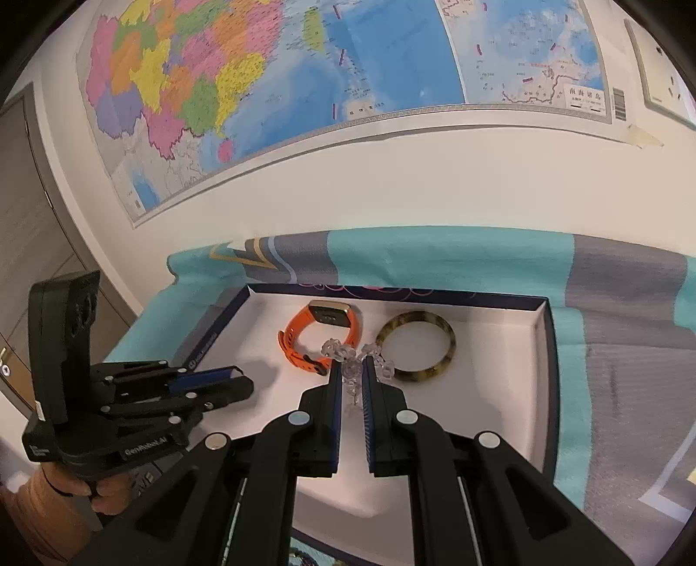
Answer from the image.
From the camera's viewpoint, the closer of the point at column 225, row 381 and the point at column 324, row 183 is the point at column 225, row 381.
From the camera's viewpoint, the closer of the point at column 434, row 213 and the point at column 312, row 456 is the point at column 312, row 456.
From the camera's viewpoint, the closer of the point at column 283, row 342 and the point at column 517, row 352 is the point at column 517, row 352.
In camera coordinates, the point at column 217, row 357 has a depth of 24.4 cm.
